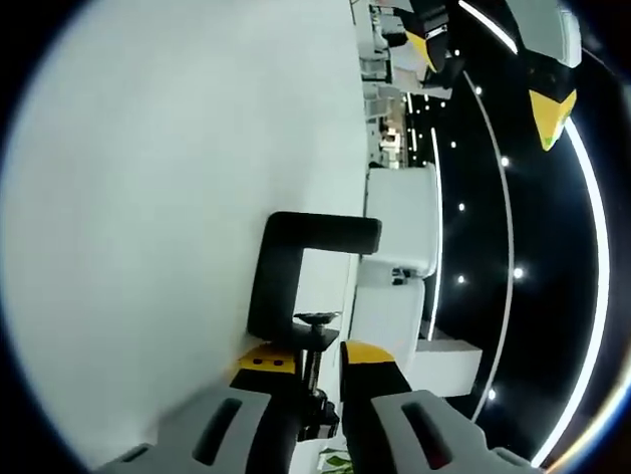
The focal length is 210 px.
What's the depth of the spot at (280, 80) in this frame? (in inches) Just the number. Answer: 3.5
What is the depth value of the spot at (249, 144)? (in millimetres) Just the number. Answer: 76
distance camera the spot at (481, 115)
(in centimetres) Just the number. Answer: 250.7
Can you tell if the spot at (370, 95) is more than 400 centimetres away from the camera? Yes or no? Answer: no
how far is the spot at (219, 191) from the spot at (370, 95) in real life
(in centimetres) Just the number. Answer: 341.6
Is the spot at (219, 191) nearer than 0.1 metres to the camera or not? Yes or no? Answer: yes
